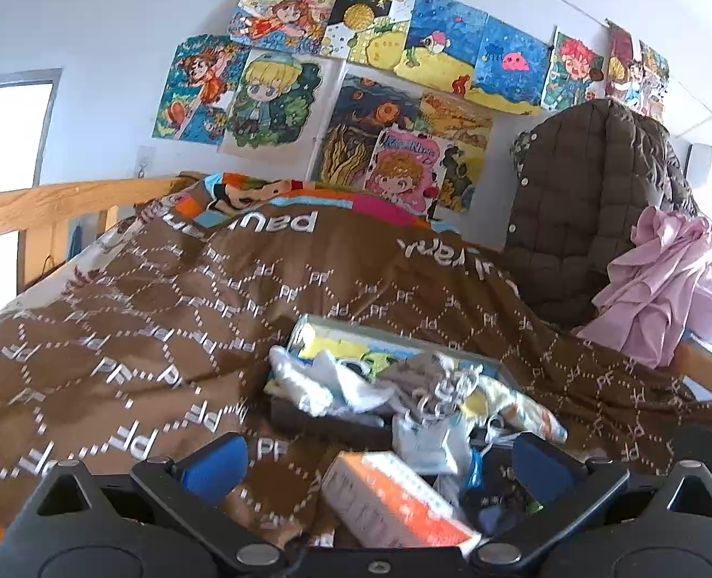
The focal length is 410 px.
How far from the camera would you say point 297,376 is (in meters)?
0.426

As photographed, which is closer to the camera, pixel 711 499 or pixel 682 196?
pixel 711 499

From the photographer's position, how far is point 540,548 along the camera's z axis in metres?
0.054

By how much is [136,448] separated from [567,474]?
293mm

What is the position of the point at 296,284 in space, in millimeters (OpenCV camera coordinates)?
(-106, -9, 727)

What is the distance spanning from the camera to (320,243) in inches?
32.45

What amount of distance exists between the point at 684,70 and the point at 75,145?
253.8 cm

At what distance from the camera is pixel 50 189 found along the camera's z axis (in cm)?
46.3

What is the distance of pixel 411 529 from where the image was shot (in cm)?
26.8

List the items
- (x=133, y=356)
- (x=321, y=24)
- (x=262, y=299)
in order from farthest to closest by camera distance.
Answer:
1. (x=321, y=24)
2. (x=262, y=299)
3. (x=133, y=356)

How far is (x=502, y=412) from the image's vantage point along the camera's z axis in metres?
0.460

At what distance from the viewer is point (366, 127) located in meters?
1.254

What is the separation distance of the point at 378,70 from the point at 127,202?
0.878 meters

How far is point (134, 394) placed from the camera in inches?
11.56

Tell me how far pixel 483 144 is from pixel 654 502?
1.399 m

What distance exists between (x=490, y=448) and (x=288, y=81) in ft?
3.963

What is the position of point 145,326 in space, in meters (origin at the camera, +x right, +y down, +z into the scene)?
(-0.230, 0.035, 0.407)

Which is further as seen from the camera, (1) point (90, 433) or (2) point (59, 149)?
(2) point (59, 149)

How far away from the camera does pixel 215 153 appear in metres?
1.229

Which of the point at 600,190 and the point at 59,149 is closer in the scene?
the point at 600,190

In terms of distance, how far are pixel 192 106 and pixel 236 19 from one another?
0.330 meters

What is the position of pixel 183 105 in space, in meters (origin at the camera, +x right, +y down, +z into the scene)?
(-0.570, -0.619, 1.178)

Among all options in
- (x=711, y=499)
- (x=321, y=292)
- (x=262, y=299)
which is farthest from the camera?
(x=321, y=292)
